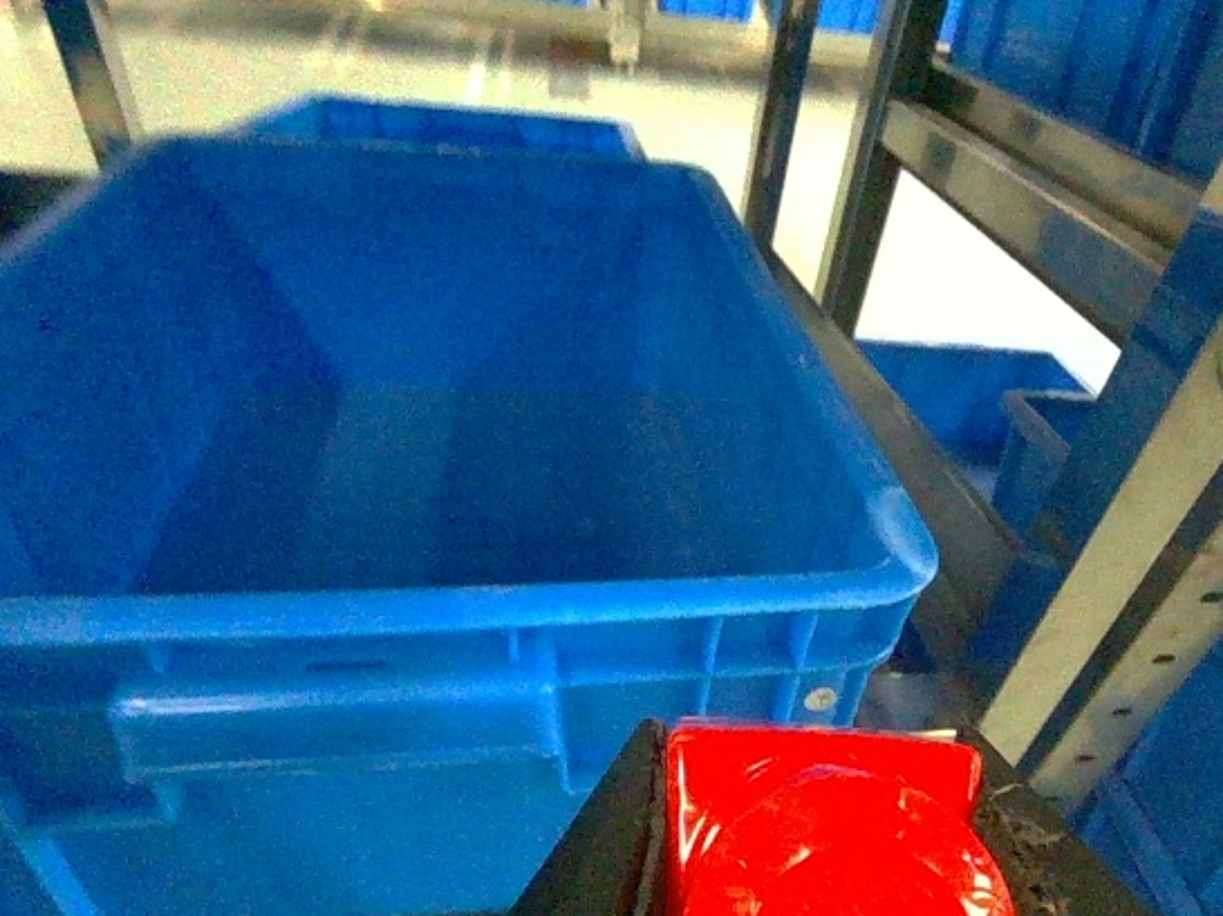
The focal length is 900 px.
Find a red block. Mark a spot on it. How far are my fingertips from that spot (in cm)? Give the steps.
Where the fingertips would meet: at (789, 761), depth ≈ 10.1 cm
Red block: at (829, 908), depth ≈ 6.8 cm
Forward = object depth − fingertip depth = 6.8 − 10.1 = -3.3 cm
Right of the fingertips ≈ 0.0 cm
Down from the fingertips ≈ 0.4 cm
Straight-line distance = √(forward² + right² + down²) = √((-3.3)² + 0.0² + 0.4²) = 3.3 cm
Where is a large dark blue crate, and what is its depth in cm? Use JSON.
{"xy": [431, 449], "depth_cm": 58.6}
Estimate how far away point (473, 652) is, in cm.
22.3
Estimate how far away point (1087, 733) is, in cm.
52.1
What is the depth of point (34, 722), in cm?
21.8
